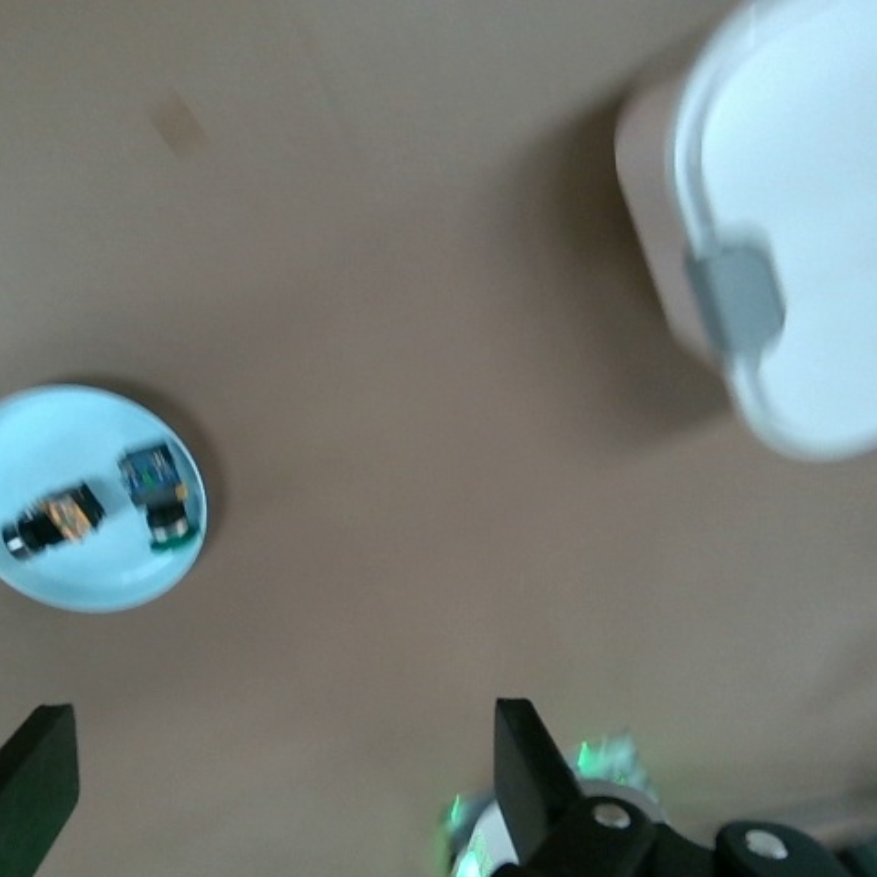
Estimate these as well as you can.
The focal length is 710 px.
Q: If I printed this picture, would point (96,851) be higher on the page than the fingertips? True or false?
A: False
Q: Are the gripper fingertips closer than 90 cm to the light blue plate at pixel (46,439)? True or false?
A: True
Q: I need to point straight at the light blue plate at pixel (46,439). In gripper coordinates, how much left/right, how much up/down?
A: 20.2 cm left, then 3.6 cm up
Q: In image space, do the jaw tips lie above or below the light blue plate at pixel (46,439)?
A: Below
